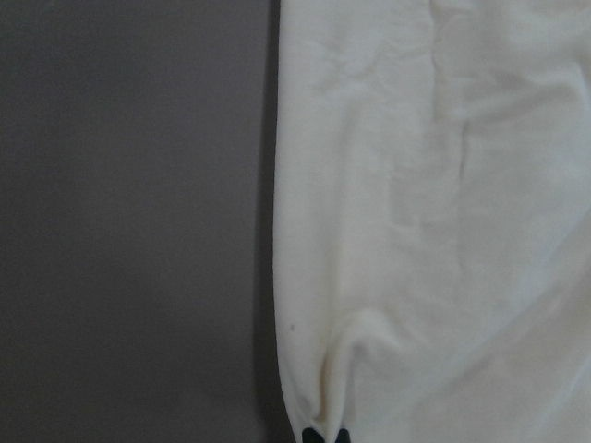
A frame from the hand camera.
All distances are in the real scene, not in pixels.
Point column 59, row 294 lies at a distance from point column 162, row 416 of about six centimetres.
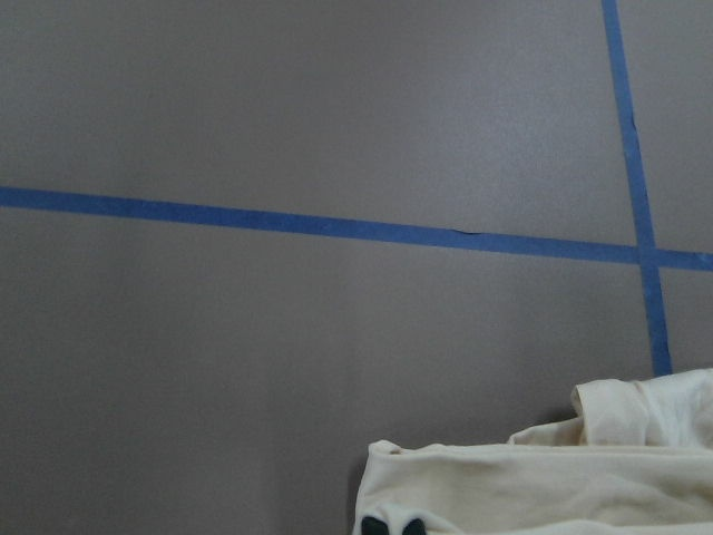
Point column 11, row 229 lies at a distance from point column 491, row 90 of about twenty-six centimetres.
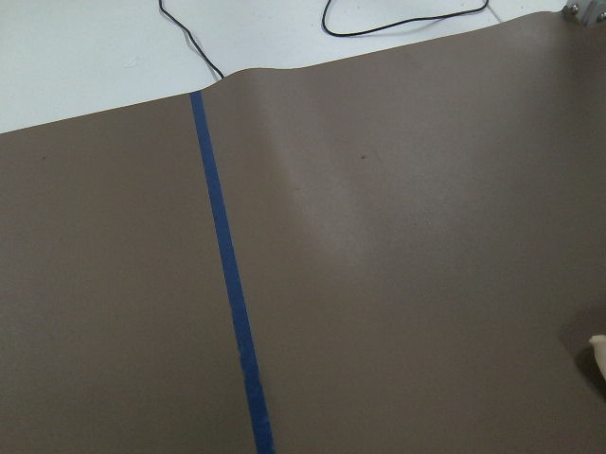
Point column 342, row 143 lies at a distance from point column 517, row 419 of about twenty-three centimetres.
